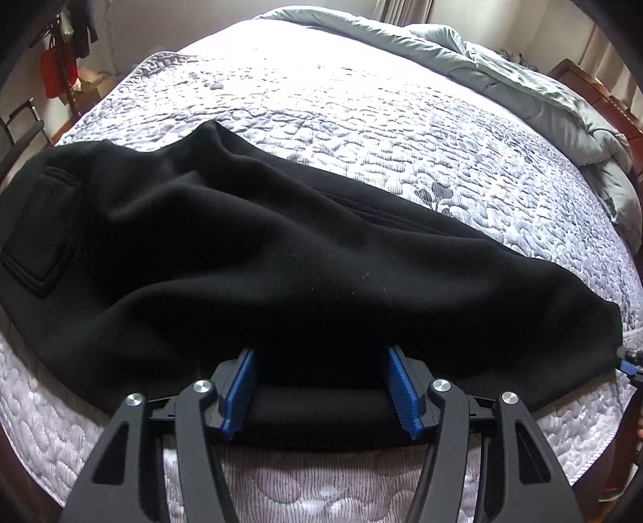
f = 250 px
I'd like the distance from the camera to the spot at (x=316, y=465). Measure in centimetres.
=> 9.4
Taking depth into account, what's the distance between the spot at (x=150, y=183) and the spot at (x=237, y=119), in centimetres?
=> 13.9
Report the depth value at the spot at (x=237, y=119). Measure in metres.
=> 0.208
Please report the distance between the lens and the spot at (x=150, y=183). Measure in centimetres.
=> 11.7
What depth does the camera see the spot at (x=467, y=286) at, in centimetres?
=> 10.4
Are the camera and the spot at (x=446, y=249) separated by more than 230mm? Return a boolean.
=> False
